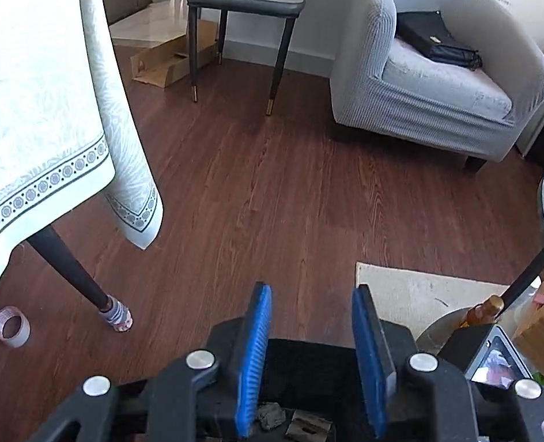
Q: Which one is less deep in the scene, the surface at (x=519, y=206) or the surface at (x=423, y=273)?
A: the surface at (x=423, y=273)
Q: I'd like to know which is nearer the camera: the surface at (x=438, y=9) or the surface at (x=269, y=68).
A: the surface at (x=438, y=9)
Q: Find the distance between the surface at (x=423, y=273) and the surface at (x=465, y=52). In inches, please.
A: 31.6 inches
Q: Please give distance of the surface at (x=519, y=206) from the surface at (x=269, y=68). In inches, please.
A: 49.2 inches
